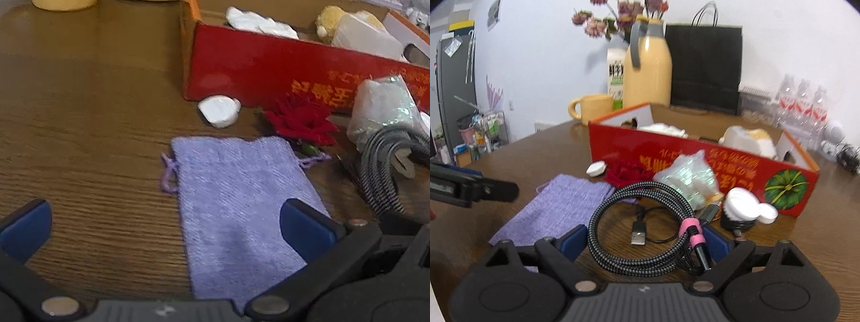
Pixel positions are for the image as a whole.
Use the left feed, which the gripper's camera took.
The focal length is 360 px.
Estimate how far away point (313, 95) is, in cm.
26.8
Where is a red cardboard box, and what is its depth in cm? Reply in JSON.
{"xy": [264, 71], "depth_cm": 27.8}
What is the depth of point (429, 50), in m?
0.37
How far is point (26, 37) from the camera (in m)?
0.37
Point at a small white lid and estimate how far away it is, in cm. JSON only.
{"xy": [219, 109], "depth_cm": 27.5}
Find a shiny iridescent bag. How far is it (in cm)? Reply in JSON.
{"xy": [384, 105], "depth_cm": 23.8}
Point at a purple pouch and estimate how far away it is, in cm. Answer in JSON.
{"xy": [241, 205], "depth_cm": 20.6}
